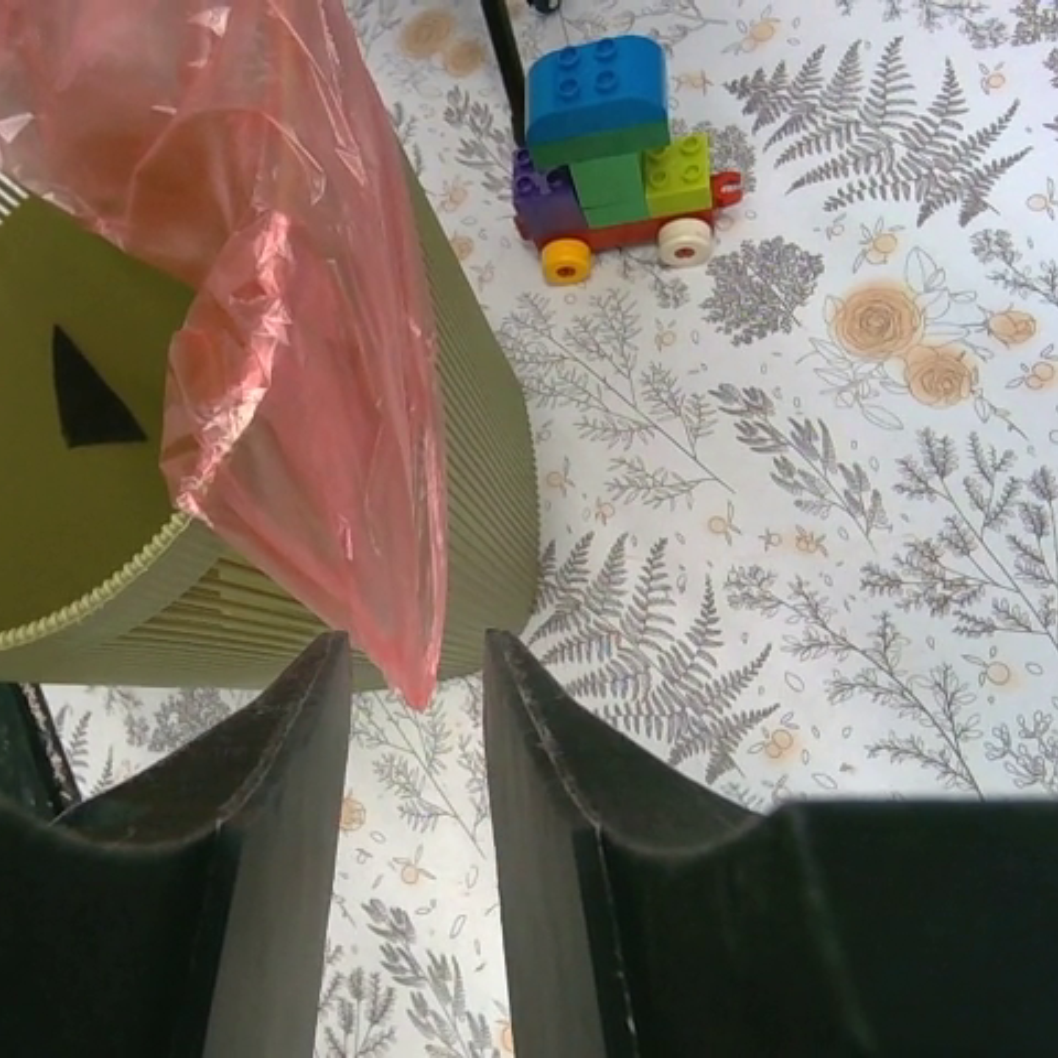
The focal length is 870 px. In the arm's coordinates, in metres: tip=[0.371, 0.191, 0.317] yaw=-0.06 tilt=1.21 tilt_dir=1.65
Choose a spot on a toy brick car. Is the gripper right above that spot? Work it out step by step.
Toy brick car: pixel (602, 177)
Going straight down, the gripper lands at: (647, 755)
Gap right in the image ≈ 0.011 m (measured parallel to the ground, though from here the point appears left of the landing spot)
Gap up in the image ≈ 0.269 m
Image right, in the arm's axes = (cos(yaw), sin(yaw)) = (cos(-0.06), sin(-0.06)) = (0.998, -0.060)
Image up, in the arm's axes = (-sin(yaw), cos(yaw)) = (0.060, 0.998)
Move = gap right × image right + gap up × image up = 0.011 × (0.998, -0.060) + 0.269 × (0.060, 0.998) = (0.027, 0.268) m
New position = tip + move = (0.371, 0.191) + (0.027, 0.268) = (0.398, 0.459) m
Length of the move = √(0.027² + 0.268²) = 0.269 m
Lined up (within 0.02 m)? 0.269 ≥ 0.02, so no
